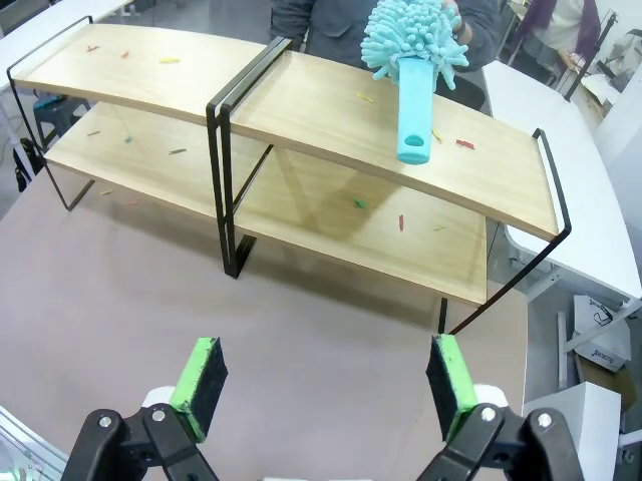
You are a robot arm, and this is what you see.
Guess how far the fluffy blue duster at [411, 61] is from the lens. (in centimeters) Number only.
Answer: 29.3
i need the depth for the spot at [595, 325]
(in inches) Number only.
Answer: 54.1
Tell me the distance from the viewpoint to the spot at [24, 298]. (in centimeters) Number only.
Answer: 52.8
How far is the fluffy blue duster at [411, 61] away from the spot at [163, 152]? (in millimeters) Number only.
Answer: 444
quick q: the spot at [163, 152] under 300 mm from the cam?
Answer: nope
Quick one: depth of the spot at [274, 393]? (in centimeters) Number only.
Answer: 53.5
